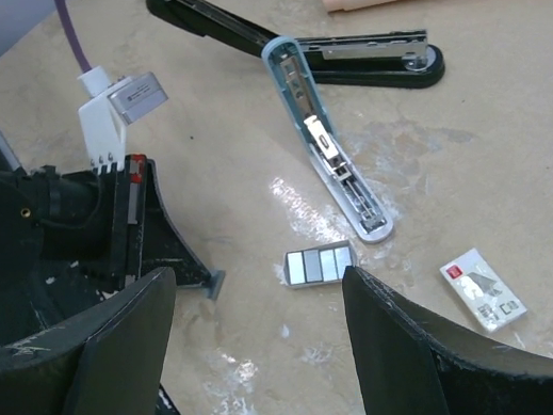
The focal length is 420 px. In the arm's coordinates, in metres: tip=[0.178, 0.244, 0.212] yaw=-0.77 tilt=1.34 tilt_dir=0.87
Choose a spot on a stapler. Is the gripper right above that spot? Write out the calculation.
Stapler: pixel (395, 59)
Where the gripper would land: (336, 356)
Gap right in the picture ≈ 0.080 m
Gap up in the picture ≈ 0.257 m
Picture right, in the arm's axes = (cos(yaw), sin(yaw)) = (cos(-0.77), sin(-0.77)) = (0.718, -0.696)
Picture up, in the arm's axes = (-sin(yaw), cos(yaw)) = (0.696, 0.718)
Move = gap right * picture right + gap up * picture up = 0.080 * (0.718, -0.696) + 0.257 * (0.696, 0.718) = (0.236, 0.129) m
Target = tip + move = (0.178, 0.244) + (0.236, 0.129) = (0.414, 0.373) m
Length of the move = sqrt(0.236^2 + 0.129^2) = 0.269 m
Lined up (within 0.02 m)? 0.269 >= 0.02, so no
